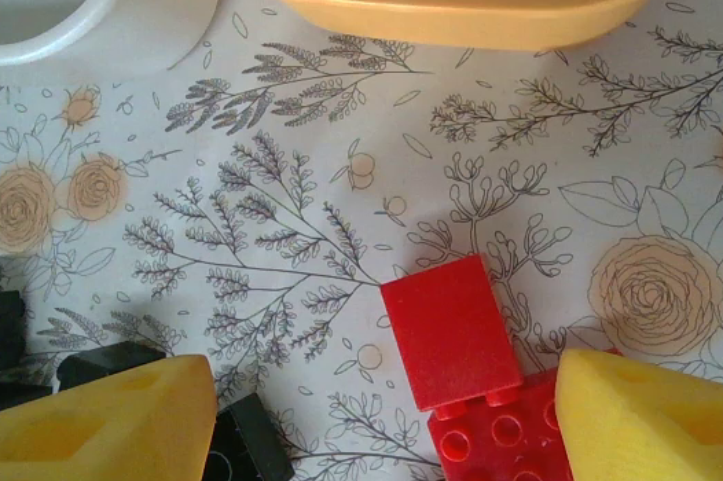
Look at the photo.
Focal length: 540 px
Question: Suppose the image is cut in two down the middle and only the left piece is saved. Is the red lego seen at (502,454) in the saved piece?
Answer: no

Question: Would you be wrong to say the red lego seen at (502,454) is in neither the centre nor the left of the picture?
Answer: no

